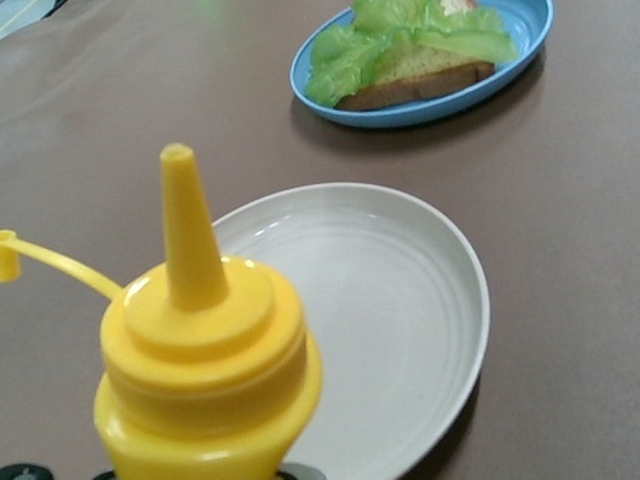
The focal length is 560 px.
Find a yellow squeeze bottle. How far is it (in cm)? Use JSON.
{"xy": [201, 387], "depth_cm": 9.2}
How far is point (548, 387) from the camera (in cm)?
23.8
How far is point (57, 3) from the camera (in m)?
1.023
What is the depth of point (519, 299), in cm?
27.3
